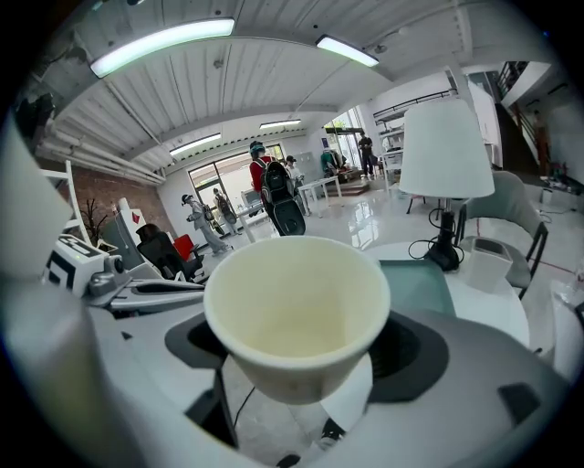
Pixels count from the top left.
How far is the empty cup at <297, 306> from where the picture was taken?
Maybe 10 cm.
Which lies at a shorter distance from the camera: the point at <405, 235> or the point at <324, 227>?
Should be the point at <405, 235>.
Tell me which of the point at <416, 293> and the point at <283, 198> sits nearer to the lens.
Closer: the point at <416, 293>
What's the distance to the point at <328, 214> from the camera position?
Close to 295 cm.
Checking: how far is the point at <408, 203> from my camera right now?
Approximately 208 cm.
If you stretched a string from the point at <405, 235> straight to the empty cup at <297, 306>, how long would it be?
About 189 cm.
